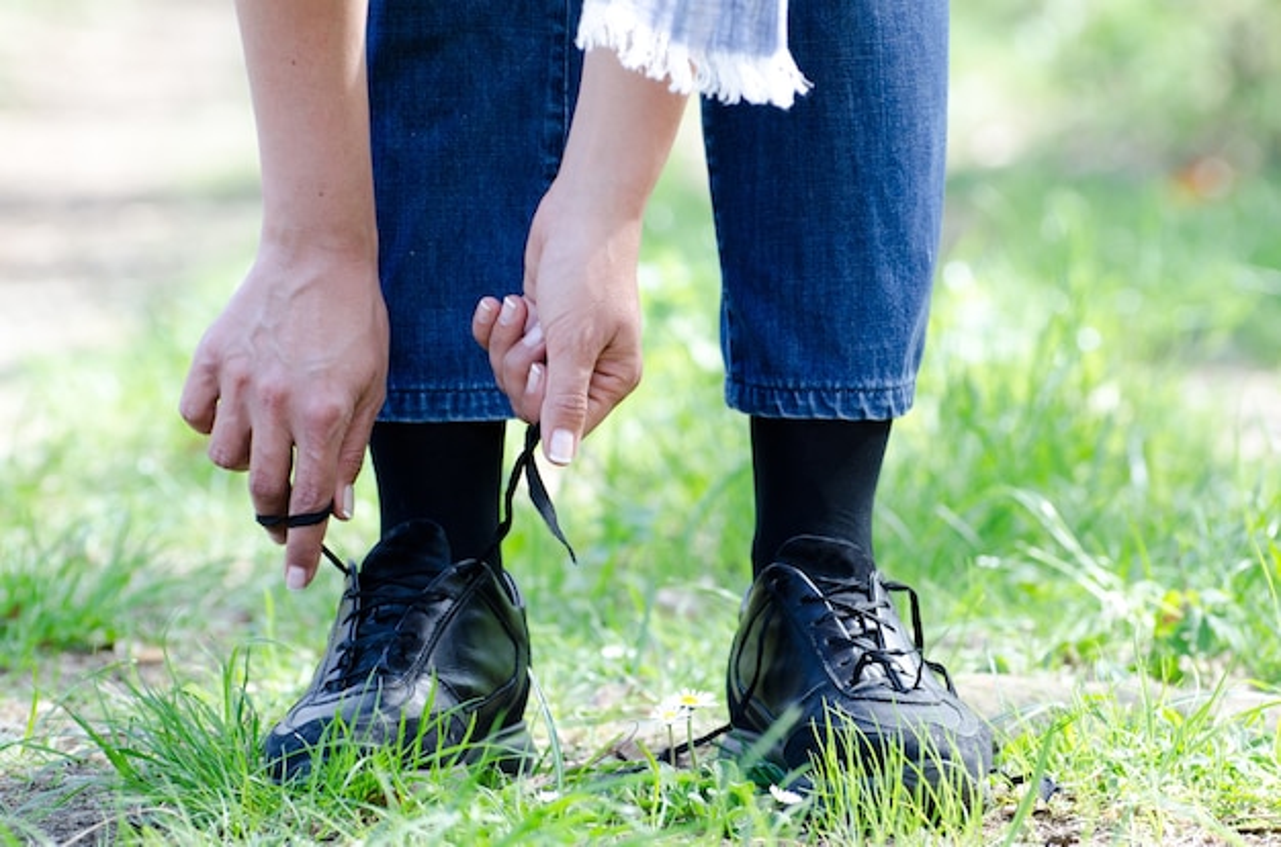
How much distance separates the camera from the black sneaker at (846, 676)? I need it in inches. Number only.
46.2

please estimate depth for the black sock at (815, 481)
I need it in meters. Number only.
1.207

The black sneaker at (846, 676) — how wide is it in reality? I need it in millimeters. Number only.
107

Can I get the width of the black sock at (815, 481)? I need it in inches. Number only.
3.5

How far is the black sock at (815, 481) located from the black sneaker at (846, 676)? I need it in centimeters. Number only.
10.0

